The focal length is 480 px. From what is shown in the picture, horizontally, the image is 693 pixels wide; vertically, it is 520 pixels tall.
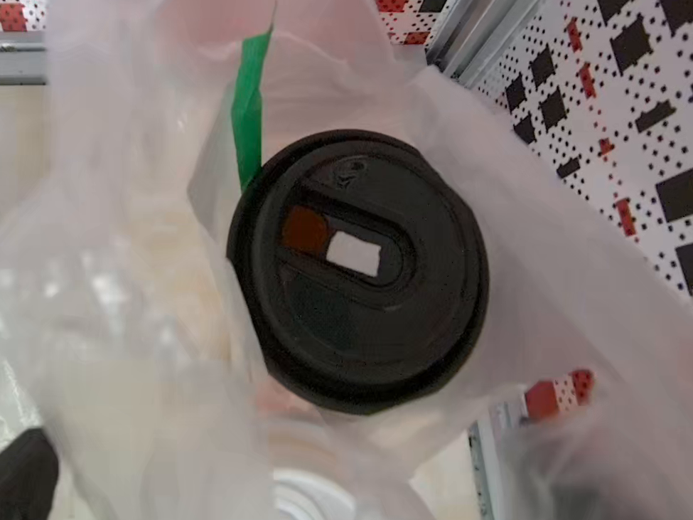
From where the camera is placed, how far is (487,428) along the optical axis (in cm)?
35.6

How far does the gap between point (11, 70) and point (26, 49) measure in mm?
25

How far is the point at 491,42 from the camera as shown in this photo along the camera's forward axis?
37.5 centimetres

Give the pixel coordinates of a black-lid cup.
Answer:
(357, 272)

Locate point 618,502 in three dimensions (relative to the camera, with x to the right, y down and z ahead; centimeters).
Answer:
(12.1, 10.1, 25.8)

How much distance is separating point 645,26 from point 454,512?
0.911 feet

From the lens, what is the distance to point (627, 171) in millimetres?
281

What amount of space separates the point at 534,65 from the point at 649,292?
0.543 feet

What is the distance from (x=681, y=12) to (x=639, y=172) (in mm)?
74

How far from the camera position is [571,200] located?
0.895 feet

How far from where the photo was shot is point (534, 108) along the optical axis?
1.140 feet

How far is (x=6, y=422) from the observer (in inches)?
10.91

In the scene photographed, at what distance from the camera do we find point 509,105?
37.3cm

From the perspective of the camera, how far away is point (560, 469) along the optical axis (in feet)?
0.31

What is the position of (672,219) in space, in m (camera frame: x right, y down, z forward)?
(0.155, -0.021, 0.259)
